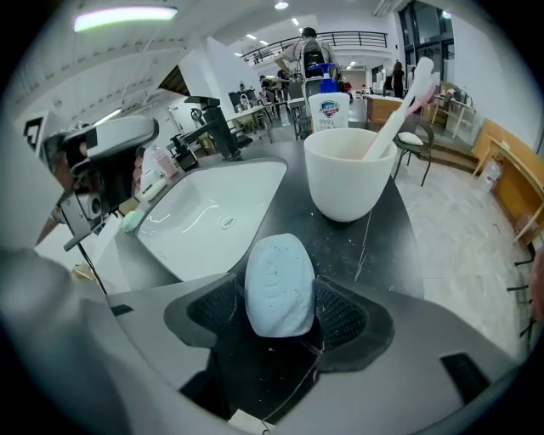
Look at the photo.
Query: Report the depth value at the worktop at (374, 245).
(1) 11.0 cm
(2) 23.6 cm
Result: (1)
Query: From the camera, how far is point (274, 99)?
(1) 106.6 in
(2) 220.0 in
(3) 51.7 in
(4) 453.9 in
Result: (1)
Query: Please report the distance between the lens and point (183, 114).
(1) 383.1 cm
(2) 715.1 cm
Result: (1)
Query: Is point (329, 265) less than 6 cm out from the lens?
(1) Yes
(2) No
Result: (2)
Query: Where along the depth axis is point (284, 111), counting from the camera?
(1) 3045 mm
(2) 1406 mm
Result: (1)
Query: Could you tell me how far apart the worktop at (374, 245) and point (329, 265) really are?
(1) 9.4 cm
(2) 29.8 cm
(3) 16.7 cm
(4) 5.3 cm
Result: (4)
